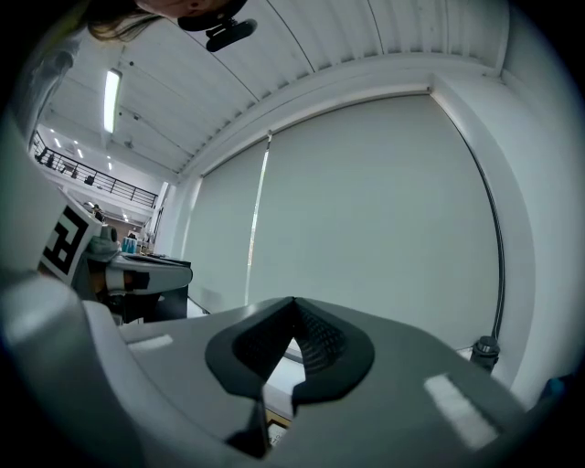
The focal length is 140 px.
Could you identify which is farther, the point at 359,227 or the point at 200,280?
the point at 200,280

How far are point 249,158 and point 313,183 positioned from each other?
1017 mm

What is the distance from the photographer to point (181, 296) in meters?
0.940

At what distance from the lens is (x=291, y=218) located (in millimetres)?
1010

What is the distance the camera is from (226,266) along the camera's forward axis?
4.119ft

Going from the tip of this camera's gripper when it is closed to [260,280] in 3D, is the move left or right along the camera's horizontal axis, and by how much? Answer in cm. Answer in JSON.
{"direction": "left", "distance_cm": 25.0}

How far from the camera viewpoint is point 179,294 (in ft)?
3.042

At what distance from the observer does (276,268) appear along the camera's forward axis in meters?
0.968

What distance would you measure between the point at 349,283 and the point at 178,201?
3074mm

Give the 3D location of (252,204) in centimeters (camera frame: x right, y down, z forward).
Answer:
(-38.5, -24.7, 126.6)

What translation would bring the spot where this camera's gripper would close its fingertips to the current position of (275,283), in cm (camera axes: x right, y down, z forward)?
(-12.0, 32.8, 83.3)

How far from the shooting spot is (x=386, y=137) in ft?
2.550

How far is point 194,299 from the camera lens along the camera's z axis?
1484 mm

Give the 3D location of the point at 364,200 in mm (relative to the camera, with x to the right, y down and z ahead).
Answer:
(431, -181, 777)

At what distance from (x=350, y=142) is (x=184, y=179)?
3264 mm

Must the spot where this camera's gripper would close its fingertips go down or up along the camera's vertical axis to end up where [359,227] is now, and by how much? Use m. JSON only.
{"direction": "up", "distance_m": 0.071}

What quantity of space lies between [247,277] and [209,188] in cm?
164.1

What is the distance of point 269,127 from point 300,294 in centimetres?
172.0

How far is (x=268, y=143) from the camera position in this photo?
1.423 metres

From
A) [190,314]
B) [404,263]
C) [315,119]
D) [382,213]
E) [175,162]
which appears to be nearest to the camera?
[404,263]

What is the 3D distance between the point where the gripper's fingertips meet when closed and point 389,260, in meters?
0.750

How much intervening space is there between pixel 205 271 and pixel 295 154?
1.621 meters

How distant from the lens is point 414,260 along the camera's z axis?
576 millimetres

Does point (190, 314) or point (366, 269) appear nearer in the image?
point (366, 269)

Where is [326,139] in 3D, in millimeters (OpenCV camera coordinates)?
(282, -770, 1029)

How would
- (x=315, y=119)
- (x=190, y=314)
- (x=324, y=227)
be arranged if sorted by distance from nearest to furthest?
(x=324, y=227), (x=315, y=119), (x=190, y=314)

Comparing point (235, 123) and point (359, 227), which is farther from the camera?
point (235, 123)
